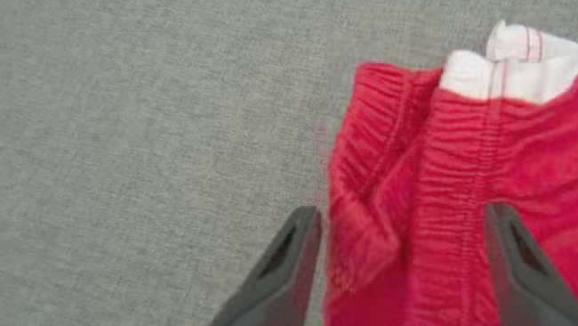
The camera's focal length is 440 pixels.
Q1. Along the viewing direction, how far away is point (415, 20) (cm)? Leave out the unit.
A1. 17.9

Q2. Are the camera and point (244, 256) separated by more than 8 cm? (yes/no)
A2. Yes

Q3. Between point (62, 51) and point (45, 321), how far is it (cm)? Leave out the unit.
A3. 11.8

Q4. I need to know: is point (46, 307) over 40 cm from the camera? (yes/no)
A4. No

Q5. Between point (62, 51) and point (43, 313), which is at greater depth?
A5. point (62, 51)

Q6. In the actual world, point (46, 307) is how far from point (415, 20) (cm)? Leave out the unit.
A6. 18.2

